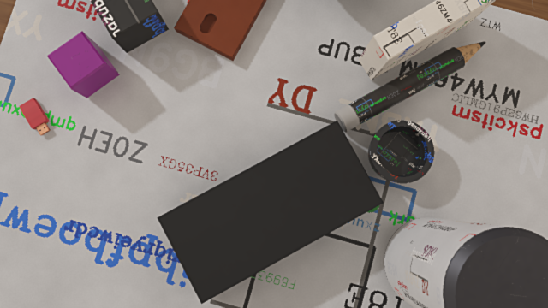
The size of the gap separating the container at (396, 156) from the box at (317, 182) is 1.0 cm.
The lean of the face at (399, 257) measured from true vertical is 0 deg.
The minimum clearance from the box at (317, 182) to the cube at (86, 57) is 10.9 cm.
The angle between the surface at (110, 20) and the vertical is 90 deg.
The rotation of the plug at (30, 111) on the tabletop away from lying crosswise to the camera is 58 deg.
